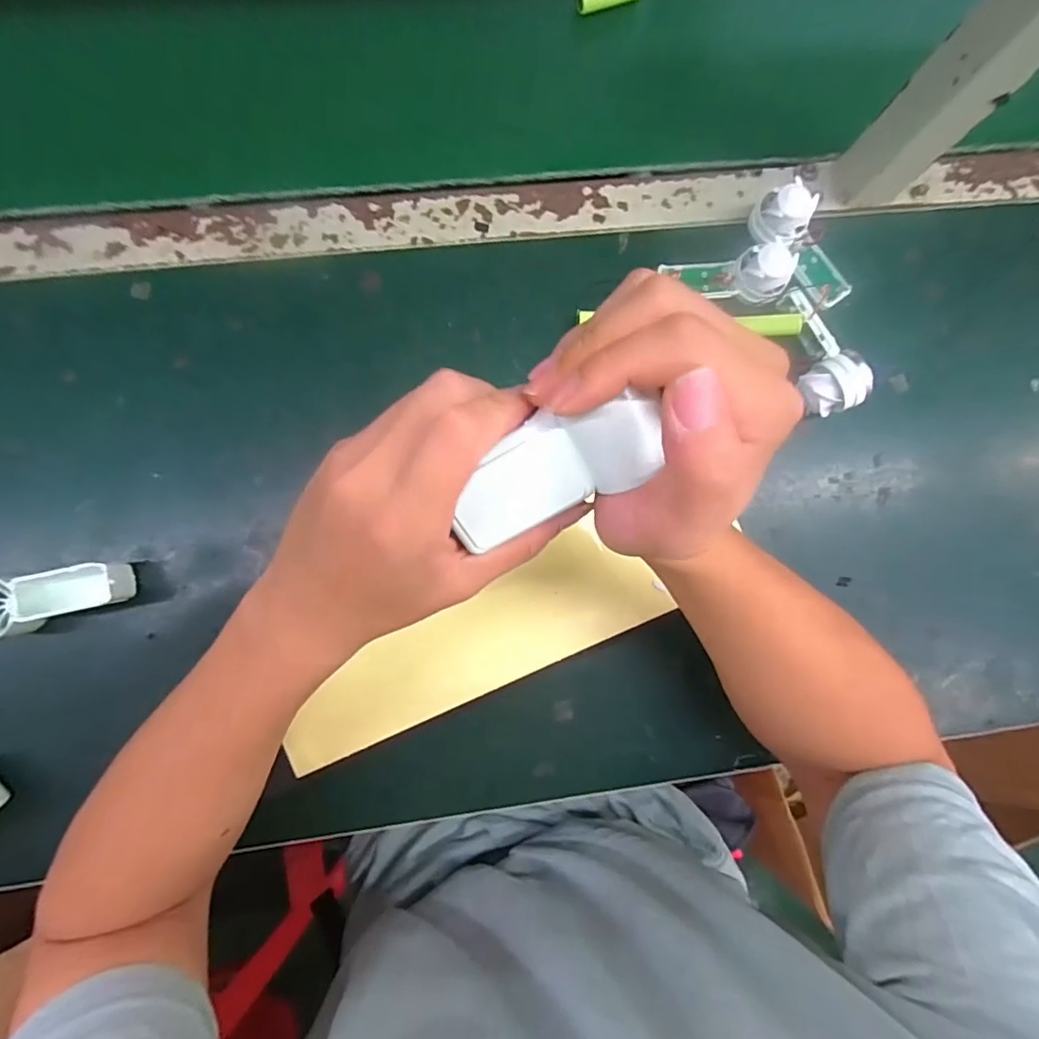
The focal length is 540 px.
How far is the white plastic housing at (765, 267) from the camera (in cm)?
38.4
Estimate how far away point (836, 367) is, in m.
0.367
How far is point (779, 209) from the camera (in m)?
0.372
